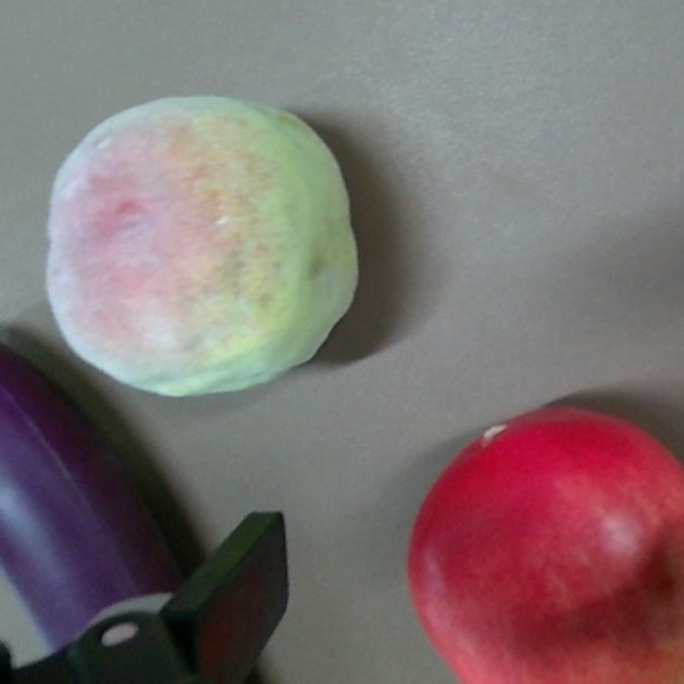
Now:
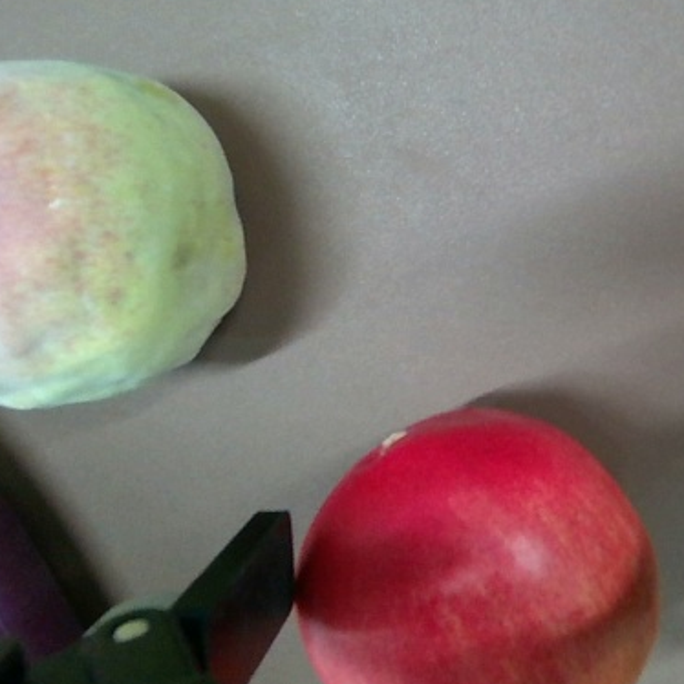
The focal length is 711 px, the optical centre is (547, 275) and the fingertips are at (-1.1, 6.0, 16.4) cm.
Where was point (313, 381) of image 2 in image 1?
[409, 381]
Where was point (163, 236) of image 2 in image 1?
[303, 250]
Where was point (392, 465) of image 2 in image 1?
[498, 452]
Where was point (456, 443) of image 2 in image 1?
[555, 434]
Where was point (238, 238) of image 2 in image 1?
[353, 251]
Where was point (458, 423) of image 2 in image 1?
[553, 418]
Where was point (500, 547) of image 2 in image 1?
[601, 523]
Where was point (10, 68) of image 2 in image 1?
[180, 104]
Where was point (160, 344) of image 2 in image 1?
[294, 343]
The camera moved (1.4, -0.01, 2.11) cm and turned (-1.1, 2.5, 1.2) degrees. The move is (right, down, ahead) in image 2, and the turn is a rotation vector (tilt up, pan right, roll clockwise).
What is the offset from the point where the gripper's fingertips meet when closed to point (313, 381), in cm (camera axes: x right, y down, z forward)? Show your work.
Same point in image 1: (409, 381)
Lens distortion: small
Corrected for the turn = (409, 381) rotated by (1.1, -2.5, -1.2) degrees = (379, 371)
Disparity in x = 379 - 313 = 66 px
Pixels from centre = 379 - 547 = -168 px
Depth = (focal length · move right - pixels from centre · move ahead) / disparity = (711 · 1.4 - (-168) · 2.11) / 66 = (995.4 - (-354.48)) / 66 = 1349.88 / 66 = 20.5 cm
Right of the camera = (x - centre x) · depth / focal length = (313 - 547) · 20.5 / 711 = -6.7 cm
Down from the camera = (y - centre y) · depth / focal length = (381 - 275) · 20.5 / 711 = 3.1 cm
Offset = (right, down, depth) - fingertips = (-6.7, 3.1, 20.5) - (-1.1, 6.0, 16.4) = (-5.6, -2.9, 4.1) cm
Between the fingers? no
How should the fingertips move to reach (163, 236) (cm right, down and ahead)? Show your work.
Same point in image 1: (303, 250)
Lens distortion: small
Corrected for the turn = (303, 250) rotated by (1.1, -2.5, -1.2) degrees = (267, 241)
Disparity in x = 267 - 163 = 104 px
Pixels from centre = 267 - 547 = -280 px
Depth = (focal length · move right - pixels from centre · move ahead) / disparity = (711 · 1.4 - (-280) · 2.11) / 104 = (995.4 - (-590.8)) / 104 = 1586.2 / 104 = 15.3 cm
Right of the camera = (x - centre x) · depth / focal length = (163 - 547) · 15.3 / 711 = -8.3 cm
Down from the camera = (y - centre y) · depth / focal length = (236 - 275) · 15.3 / 711 = -0.8 cm
Offset = (right, down, depth) - fingertips = (-8.3, -0.8, 15.3) - (-1.1, 6.0, 16.4) = (-7.2, -6.8, -1.1) cm
Between the fingers? no
